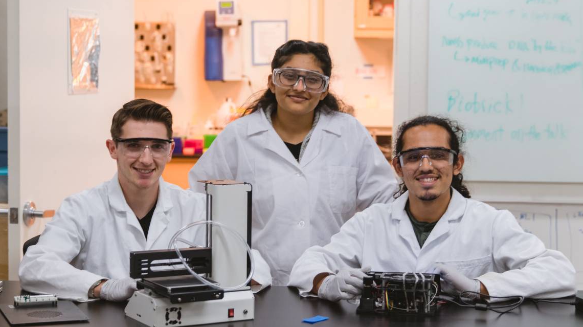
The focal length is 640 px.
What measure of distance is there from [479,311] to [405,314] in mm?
193

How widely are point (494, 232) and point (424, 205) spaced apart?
0.70 ft

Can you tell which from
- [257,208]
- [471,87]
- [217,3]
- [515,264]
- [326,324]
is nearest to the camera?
[326,324]

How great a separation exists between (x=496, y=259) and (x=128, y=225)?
106 cm

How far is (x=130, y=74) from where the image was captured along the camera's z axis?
9.87ft

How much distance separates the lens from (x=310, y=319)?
1.43 m

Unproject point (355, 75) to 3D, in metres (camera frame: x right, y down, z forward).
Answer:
(0.49, -0.67, 4.89)

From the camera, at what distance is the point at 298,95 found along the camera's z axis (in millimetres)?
2182

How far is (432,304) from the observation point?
1.52m

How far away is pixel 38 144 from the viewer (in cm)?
234

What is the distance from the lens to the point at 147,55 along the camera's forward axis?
4.88 meters

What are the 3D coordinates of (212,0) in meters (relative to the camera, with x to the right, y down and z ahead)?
(-0.62, -1.28, 5.02)

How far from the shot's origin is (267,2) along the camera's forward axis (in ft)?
16.4

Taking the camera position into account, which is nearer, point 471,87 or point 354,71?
point 471,87

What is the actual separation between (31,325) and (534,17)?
7.26ft

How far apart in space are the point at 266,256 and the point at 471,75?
3.83 feet

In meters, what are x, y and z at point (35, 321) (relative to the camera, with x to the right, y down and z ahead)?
(-0.56, 0.34, 1.39)

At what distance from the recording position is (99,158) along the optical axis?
9.11 feet

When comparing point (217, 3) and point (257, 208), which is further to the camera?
point (217, 3)

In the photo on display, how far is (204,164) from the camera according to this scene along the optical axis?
229 centimetres

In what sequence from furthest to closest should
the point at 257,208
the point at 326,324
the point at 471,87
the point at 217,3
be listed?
the point at 217,3 > the point at 471,87 > the point at 257,208 > the point at 326,324

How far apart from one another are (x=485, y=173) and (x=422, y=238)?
90 centimetres

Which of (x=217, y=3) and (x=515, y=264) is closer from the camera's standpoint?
(x=515, y=264)
